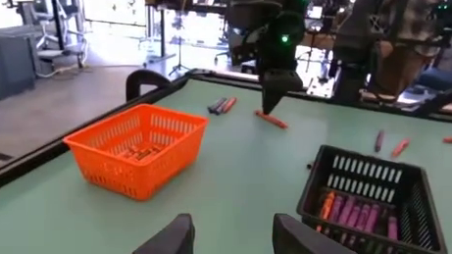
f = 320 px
> Which edge of the purple crayon near x=348, y=207, right or left as the camera sees it, should a person grab to hold it at the end nearest the gripper?
a: right
b: left
b
> Panning which way, right or left, would carry the purple crayon near x=348, y=207 out of view before it ever reaches the centre?
a: right
b: left
b
> A hand reaching in from which edge of the photo is less likely to knock the black bin near x=382, y=182, right or left?
a: left
b: right
a
